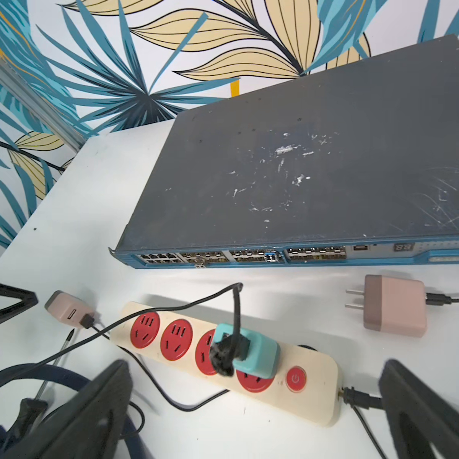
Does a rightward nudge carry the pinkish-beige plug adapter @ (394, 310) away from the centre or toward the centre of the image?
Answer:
away from the centre
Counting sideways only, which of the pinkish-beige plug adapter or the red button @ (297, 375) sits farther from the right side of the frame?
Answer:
the red button
